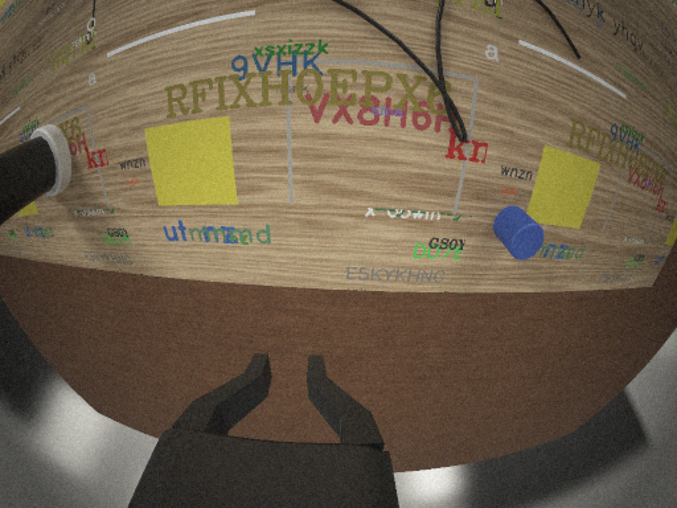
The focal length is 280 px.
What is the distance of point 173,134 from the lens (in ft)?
0.654

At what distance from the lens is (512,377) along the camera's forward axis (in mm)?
1621

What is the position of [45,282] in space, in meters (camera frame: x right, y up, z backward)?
(-2.339, -0.227, -1.313)

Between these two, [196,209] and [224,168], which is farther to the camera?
[196,209]

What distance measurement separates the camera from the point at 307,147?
20.8 cm

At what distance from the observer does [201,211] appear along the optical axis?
9.49 inches

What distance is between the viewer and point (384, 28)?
15.1 cm

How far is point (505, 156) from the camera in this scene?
20.2 centimetres

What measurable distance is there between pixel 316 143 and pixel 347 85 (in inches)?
2.06

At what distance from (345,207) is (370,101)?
92mm

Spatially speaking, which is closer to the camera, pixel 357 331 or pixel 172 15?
pixel 172 15

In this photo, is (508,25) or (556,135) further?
(556,135)

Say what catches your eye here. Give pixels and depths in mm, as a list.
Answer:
- cylinder (518,232): 198 mm

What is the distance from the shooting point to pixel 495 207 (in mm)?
229

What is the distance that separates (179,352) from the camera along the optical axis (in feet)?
5.049

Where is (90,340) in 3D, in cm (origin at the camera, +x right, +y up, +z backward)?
(-217.0, -75.8, -165.3)

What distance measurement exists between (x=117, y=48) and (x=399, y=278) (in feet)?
1.207

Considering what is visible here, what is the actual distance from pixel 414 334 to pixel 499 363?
75.0 centimetres
